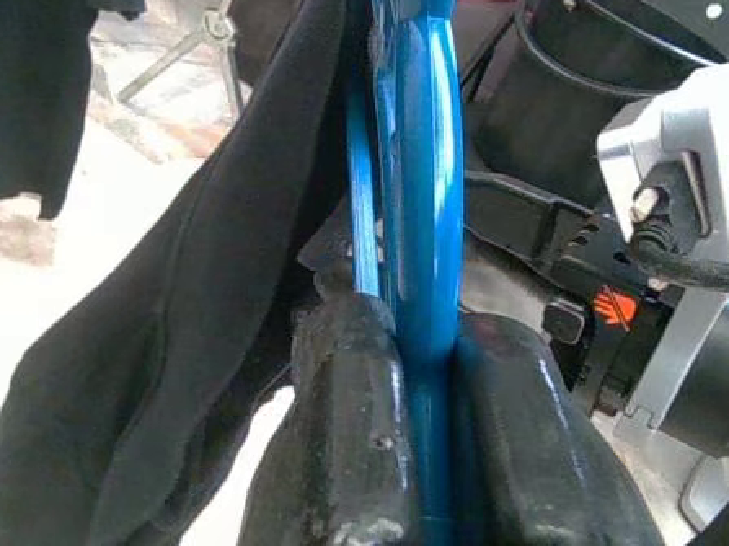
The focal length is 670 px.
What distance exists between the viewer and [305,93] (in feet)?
0.472

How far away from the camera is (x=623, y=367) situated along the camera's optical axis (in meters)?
0.198

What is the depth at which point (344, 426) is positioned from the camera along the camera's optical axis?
0.208 ft

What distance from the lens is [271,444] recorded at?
0.070 m

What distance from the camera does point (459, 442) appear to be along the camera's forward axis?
71 mm

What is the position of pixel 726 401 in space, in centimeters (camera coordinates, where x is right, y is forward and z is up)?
(10.4, 19.1, -3.7)

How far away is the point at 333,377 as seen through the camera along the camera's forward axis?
0.228 feet

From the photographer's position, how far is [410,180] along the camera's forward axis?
78 mm

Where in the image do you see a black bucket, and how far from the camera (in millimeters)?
[645,49], 805 millimeters

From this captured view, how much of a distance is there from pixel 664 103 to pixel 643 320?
0.064 meters

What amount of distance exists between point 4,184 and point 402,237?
88.6 cm

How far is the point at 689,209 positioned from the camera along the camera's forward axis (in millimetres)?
162

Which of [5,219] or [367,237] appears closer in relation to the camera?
[367,237]

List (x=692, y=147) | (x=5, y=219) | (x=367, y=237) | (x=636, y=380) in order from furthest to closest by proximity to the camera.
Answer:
(x=5, y=219) > (x=636, y=380) > (x=692, y=147) > (x=367, y=237)

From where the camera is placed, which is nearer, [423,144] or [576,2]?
[423,144]

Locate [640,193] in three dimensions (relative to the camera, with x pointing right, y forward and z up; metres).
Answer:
(0.068, 0.162, 0.019)

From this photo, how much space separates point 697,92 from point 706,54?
85.6 centimetres

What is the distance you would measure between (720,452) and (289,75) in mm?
167
